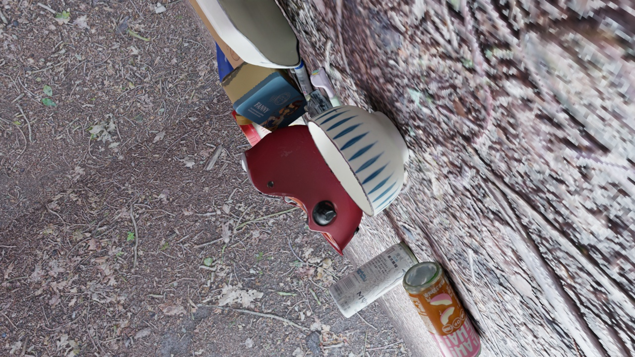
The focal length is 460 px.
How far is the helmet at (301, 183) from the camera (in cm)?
76.4
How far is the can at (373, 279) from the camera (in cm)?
74.7
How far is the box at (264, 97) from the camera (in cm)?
71.4
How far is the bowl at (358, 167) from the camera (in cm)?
45.9
